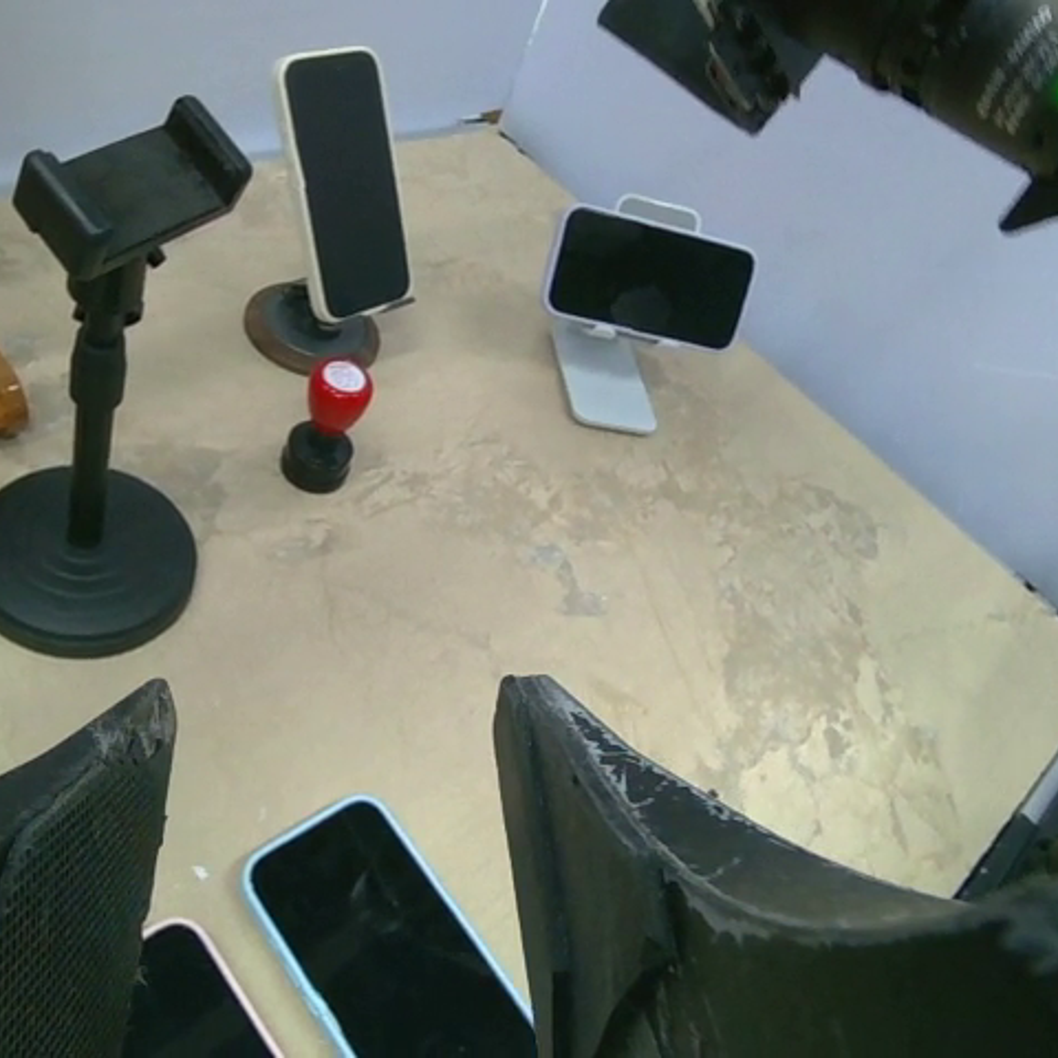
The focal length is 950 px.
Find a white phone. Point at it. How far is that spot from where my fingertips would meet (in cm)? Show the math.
Where the fingertips would meet: pixel (354, 698), depth ≈ 14.8 cm
White phone: pixel (646, 281), depth ≈ 64.7 cm
Forward = object depth - fingertip depth = 64.7 - 14.8 = 49.9 cm
Right of the fingertips ≈ 17.4 cm
Down from the fingertips ≈ -20.1 cm
Distance = sqrt(forward^2 + right^2 + down^2) = sqrt(49.9^2 + 17.4^2 + (-20.1)^2) = 56.5 cm
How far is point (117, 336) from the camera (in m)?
0.370
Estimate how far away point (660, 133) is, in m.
0.862
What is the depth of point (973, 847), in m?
0.532
